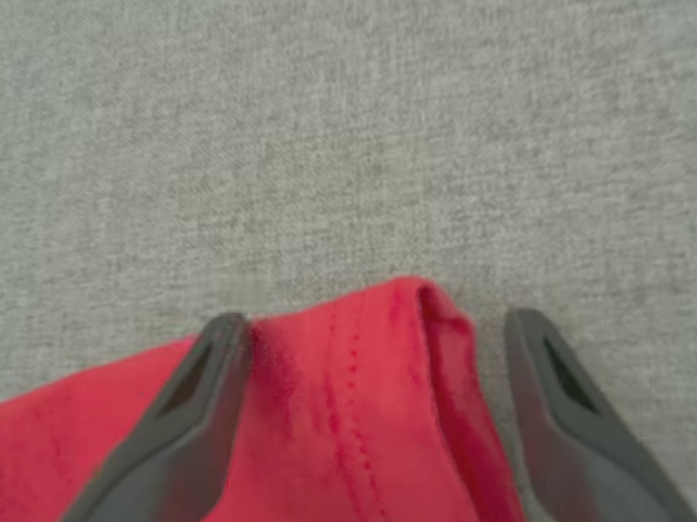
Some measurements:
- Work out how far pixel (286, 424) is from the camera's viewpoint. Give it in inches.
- Estimated at 4 inches.
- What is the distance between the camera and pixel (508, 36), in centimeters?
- The depth is 12 centimeters.
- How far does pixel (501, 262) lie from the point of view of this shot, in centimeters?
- Looks like 11 centimeters.
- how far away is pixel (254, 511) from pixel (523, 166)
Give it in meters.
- I get 0.07 meters.
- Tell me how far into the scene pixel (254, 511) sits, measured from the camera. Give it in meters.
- It's about 0.10 meters away.
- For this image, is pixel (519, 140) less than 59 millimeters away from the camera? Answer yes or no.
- no
